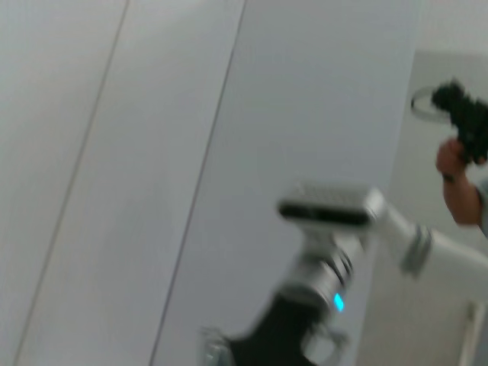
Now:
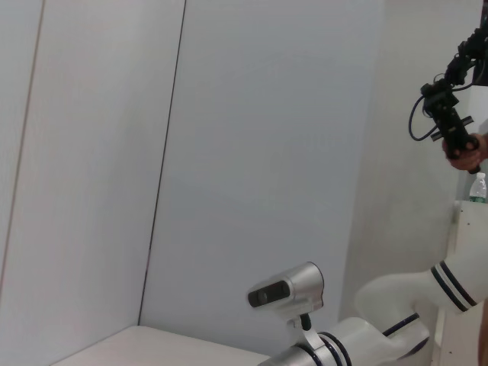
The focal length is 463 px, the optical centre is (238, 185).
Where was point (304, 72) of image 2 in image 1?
[325, 167]
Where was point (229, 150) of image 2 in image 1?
[248, 235]
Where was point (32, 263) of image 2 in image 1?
[52, 334]
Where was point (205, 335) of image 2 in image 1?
out of view
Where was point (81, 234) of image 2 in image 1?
[100, 308]
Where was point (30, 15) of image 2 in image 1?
[84, 107]
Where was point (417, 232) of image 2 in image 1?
[434, 331]
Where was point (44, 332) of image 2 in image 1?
out of view
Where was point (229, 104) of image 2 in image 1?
[251, 191]
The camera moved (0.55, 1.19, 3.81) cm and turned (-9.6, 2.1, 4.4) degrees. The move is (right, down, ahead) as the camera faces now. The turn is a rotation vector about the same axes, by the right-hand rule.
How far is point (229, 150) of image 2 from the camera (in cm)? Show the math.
In image 1: (248, 235)
Lens distortion: small
Without the rotation = (248, 235) rotated by (9.6, -2.1, -4.4) degrees = (232, 157)
Parallax in y = 157 - 150 = 7 px, too small to triangulate
Depth by eye ≈ 90.9 cm
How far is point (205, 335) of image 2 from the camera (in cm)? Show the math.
In image 1: out of view, so can't triangulate
Depth by eye ≈ 89.4 cm
